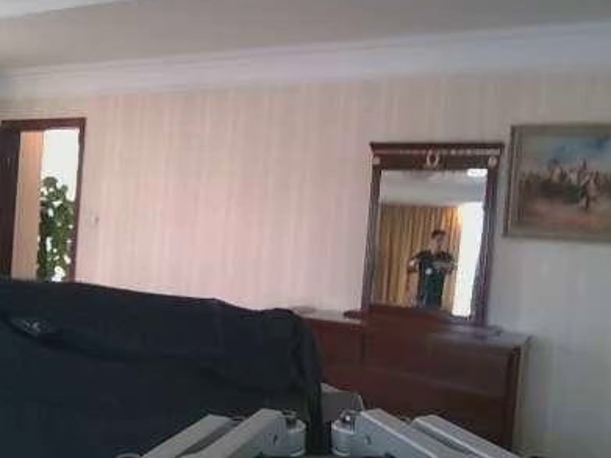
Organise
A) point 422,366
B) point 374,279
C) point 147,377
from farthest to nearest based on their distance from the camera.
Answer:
point 374,279 > point 422,366 > point 147,377

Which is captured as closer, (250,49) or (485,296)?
(485,296)

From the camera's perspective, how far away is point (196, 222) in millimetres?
3983

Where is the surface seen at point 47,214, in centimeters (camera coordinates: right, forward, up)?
(-209.6, 490.3, 11.2)

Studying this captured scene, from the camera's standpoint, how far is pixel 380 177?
344.2cm

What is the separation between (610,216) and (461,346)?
0.960 meters

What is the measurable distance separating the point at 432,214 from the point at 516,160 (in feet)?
1.643

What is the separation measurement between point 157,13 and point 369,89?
48.55 inches

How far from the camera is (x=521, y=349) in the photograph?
8.976ft

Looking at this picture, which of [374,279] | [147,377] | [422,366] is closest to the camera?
[147,377]

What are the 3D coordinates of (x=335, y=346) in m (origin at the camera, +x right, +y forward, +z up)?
(0.146, 3.061, -0.591)

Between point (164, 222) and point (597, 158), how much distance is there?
2594mm

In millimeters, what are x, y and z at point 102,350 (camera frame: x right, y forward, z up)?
(-84, 248, -51)

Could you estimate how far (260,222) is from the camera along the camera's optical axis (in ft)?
12.424

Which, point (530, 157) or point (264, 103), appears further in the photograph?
point (264, 103)

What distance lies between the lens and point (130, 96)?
14.003 ft

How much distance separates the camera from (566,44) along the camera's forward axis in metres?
3.117

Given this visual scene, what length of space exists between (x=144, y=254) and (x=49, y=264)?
127.8cm

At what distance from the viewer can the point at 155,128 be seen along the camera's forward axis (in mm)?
4159

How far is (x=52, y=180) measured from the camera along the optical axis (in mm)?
4846

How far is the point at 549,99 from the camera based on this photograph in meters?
3.137

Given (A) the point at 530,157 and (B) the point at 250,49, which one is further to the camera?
(B) the point at 250,49

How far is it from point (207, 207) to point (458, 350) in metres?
1.887
